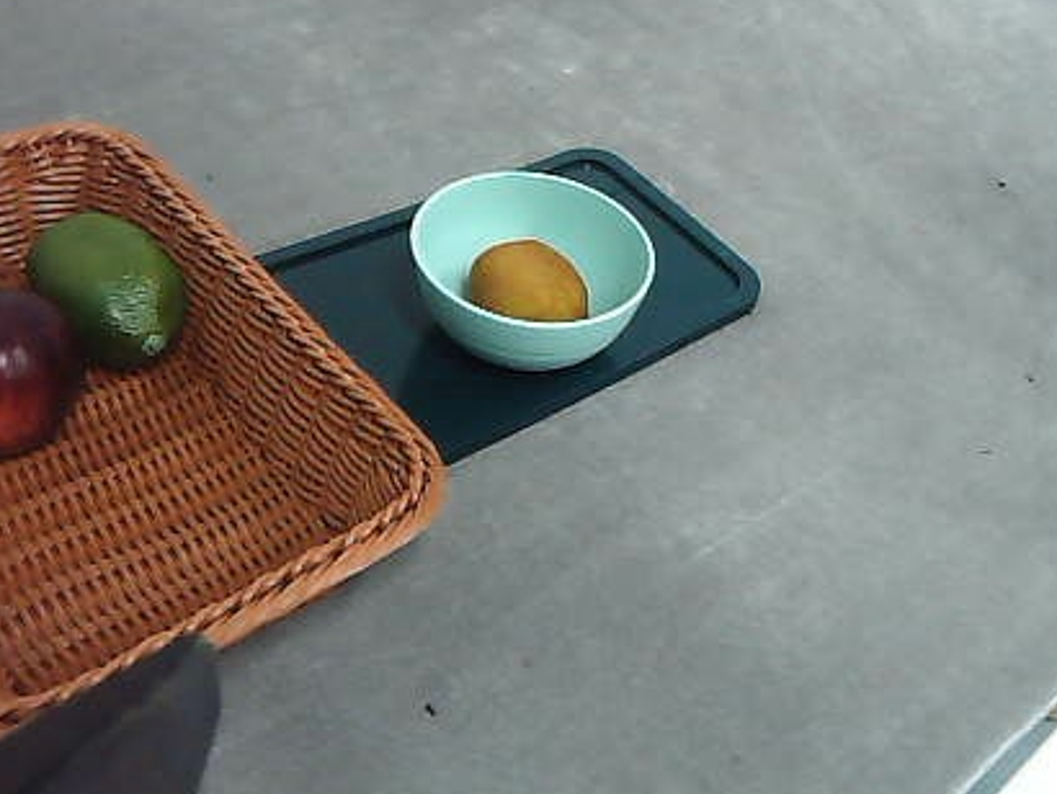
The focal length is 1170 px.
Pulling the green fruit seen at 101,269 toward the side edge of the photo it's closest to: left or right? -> left
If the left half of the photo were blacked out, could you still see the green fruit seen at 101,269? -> no
